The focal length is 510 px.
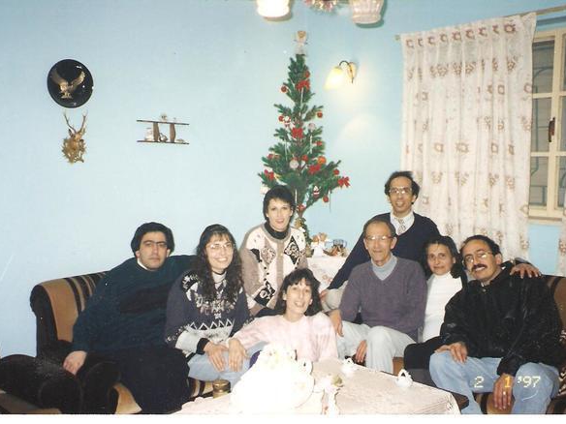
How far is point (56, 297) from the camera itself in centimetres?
268

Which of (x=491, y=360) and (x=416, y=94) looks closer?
(x=491, y=360)

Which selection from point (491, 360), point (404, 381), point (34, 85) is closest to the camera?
point (404, 381)

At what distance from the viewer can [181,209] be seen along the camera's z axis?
3.87 metres

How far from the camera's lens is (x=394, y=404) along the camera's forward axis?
186cm

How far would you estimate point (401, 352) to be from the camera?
9.05ft

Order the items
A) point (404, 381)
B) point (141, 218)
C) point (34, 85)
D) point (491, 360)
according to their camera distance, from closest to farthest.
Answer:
point (404, 381) → point (491, 360) → point (34, 85) → point (141, 218)

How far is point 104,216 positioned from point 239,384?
2.08 m

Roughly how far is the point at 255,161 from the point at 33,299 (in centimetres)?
224

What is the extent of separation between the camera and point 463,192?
12.2 ft

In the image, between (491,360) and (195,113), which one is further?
(195,113)

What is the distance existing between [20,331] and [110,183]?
3.49 feet

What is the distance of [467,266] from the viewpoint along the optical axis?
2669mm

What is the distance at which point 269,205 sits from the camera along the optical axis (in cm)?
303

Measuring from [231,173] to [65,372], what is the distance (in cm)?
230

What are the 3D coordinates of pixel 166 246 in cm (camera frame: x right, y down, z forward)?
(-63, 19, 274)

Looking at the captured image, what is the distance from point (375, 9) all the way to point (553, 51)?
213cm

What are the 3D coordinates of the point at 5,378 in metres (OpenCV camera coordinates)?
(-1.26, 0.75, 2.29)

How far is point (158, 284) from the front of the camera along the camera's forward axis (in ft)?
9.06

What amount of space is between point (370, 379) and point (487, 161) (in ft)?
6.93

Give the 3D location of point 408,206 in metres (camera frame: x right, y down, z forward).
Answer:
(0.80, -0.03, 3.27)

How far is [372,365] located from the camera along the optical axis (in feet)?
8.89

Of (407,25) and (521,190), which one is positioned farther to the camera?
(407,25)
